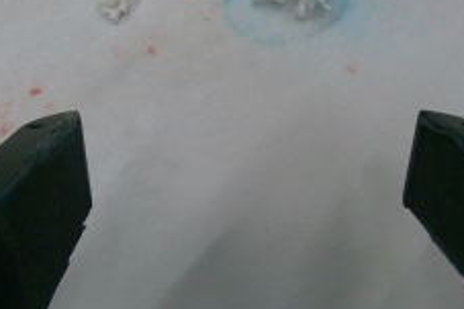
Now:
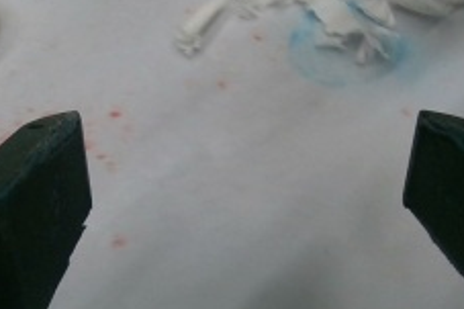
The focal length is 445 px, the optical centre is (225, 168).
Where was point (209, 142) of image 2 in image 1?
[138, 116]
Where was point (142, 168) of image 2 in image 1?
hidden
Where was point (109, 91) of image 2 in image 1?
[28, 65]
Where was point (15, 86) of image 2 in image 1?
out of view
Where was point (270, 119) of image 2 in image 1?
[205, 86]
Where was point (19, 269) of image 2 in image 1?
on the gripper
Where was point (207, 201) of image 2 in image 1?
[137, 183]
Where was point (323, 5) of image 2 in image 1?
out of view
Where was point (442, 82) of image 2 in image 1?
[389, 34]
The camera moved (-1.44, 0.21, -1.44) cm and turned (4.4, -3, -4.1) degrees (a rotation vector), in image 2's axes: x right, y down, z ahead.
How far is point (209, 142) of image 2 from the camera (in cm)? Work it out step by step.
Same point in image 1: (138, 116)
Lens distortion: small
With the camera's turn undone = (138, 116) rotated by (-4.4, 3, 4.1) degrees = (165, 146)
Shift in x = 165 - 209 = -44 px
Pixels from centre = 165 - 225 = -60 px
Depth = (focal length * move right - pixels from centre * move ahead) / shift = (445 * (-1.44) - (-60) * (-1.44)) / (-44) = (-640.8 - 86.4) / (-44) = -727.2 / (-44) = 16.5 cm
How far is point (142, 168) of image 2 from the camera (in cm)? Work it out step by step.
Same point in image 1: hidden, so can't triangulate
Estimated depth ~ 16.6 cm
